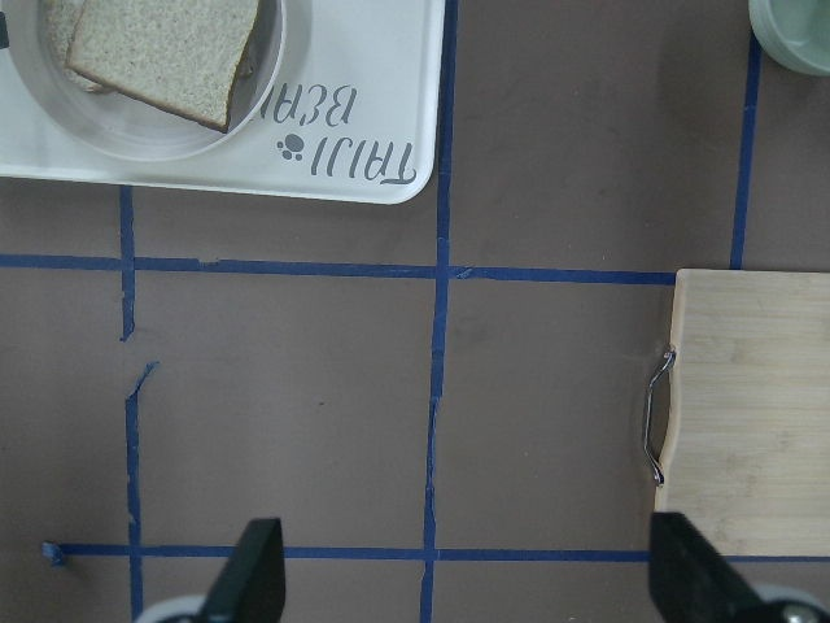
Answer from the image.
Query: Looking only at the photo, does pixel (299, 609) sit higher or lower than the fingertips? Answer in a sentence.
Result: Pixel (299, 609) is lower in the photo.
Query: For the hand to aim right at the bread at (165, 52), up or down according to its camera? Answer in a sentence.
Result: In the camera picture, the jaws need to travel toward the bread at (165, 52) by going up.
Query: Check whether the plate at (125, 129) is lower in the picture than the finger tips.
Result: No.
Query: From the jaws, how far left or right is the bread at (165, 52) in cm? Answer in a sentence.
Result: The sideways correction needed to align the end effector with the bread at (165, 52) is 18.3 centimetres left.
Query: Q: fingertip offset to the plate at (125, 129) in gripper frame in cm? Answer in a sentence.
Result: Measured from the fingertips in the gripper frame, the plate at (125, 129) lies 23.3 centimetres left, 16.2 centimetres up and 31.3 centimetres forward.
